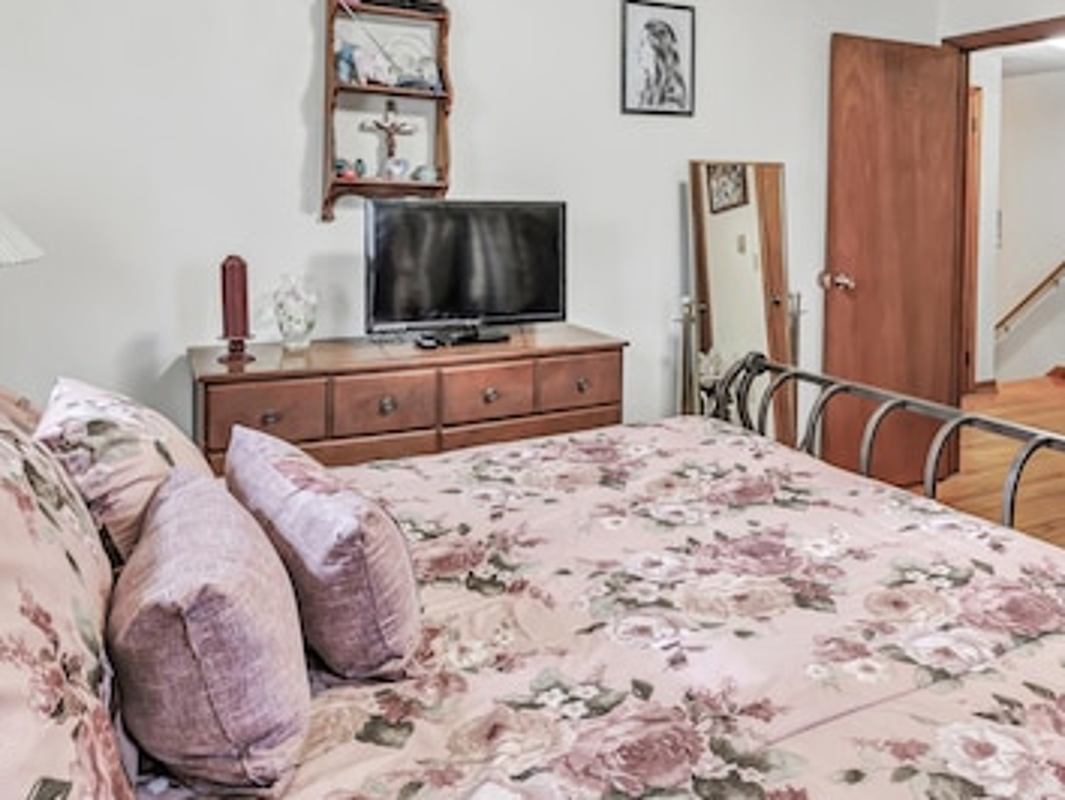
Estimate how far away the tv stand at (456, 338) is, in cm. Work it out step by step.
Edge pixels: (413, 340), (509, 331)
Actual span ~ 31.6 cm
Span in the image = sqrt((509 - 413)**2 + (340 - 331)**2) = 96 px
Focal length ~ 920 px
Depth = focal length * actual span / span in the image = 920 * 31.6 / 96 = 302.8 cm
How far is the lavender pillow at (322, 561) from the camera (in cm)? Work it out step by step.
Edge pixels: (255, 430), (381, 679)
Actual span ~ 35.2 cm
Span in the image = sqrt((381 - 255)**2 + (679 - 430)**2) = 279 px
Depth = focal length * actual span / span in the image = 920 * 35.2 / 279 = 116.1 cm
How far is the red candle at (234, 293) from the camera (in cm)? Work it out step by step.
Edge pixels: (233, 254), (236, 341)
Actual span ~ 25.2 cm
Span in the image = sqrt((236 - 233)**2 + (341 - 254)**2) = 87 px
Depth = focal length * actual span / span in the image = 920 * 25.2 / 87 = 266.5 cm
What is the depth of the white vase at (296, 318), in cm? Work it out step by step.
Edge pixels: (293, 276), (293, 350)
Actual span ~ 22.5 cm
Span in the image = 350 - 276 = 74 px
Depth = focal length * actual span / span in the image = 920 * 22.5 / 74 = 279.7 cm
